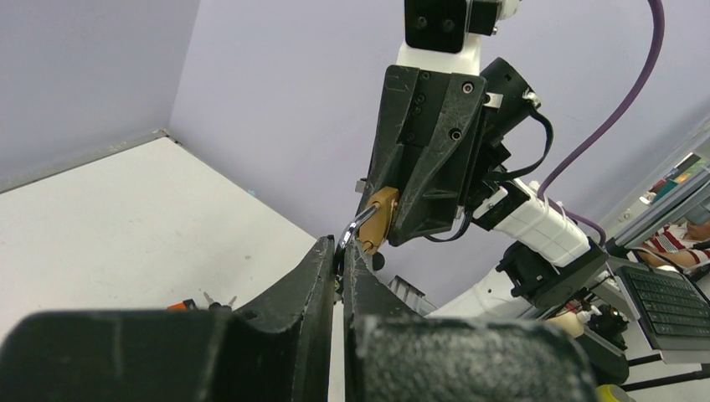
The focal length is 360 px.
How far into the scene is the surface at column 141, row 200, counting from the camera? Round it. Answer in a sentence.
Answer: I'd estimate 75 cm.
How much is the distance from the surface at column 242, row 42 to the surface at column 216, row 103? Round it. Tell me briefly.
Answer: Around 17 cm, point to point.
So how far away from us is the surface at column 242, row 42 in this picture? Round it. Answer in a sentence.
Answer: The camera is 83 cm from the surface at column 242, row 42.
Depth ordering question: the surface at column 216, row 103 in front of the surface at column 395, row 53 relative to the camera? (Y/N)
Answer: N.
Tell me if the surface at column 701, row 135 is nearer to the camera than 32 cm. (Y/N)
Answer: N.
